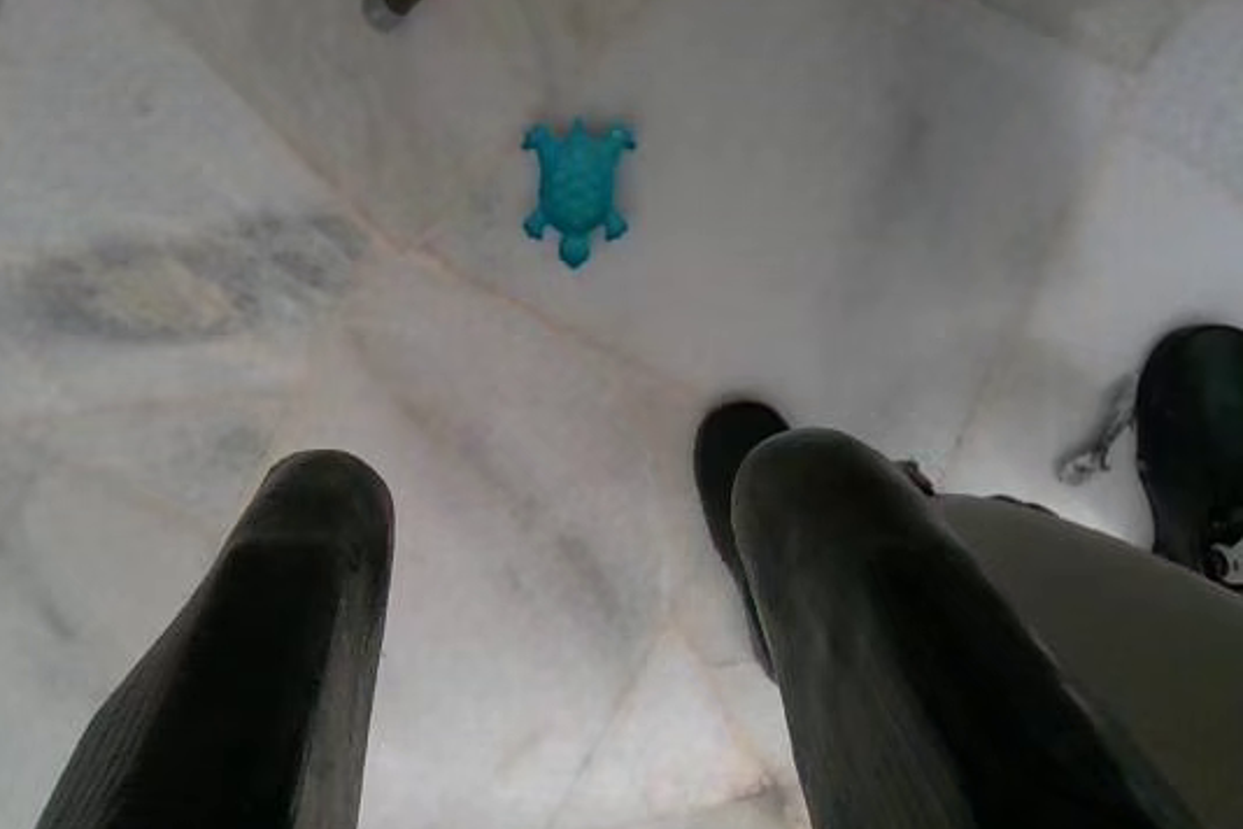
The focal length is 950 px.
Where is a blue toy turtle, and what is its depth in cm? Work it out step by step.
Location: (573, 187)
Endpoints: (579, 119), (579, 266)
Size in the image = 266 - 119 = 147 px
Actual size ~ 9.2 cm
Distance = focal length * actual size / size in the image = 950 * 9.2 / 147 = 59.5 cm
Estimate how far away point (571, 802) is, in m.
0.67
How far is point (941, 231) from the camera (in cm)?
59.2
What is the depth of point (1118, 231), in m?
0.58
